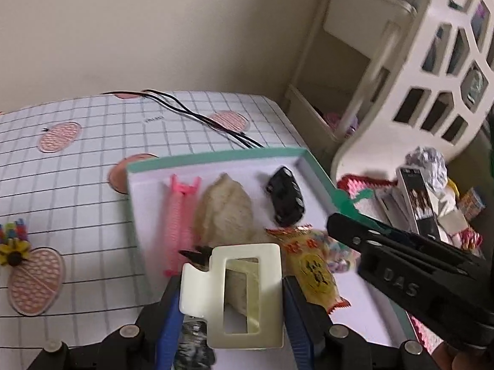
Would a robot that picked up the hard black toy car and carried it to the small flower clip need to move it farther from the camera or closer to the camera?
closer
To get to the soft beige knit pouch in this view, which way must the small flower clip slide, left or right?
right
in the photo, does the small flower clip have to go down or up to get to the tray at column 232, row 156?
up
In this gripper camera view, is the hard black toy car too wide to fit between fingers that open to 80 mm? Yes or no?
no
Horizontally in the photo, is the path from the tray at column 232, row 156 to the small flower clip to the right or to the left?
left
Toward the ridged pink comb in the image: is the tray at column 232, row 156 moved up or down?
down
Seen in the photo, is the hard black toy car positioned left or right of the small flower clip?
right
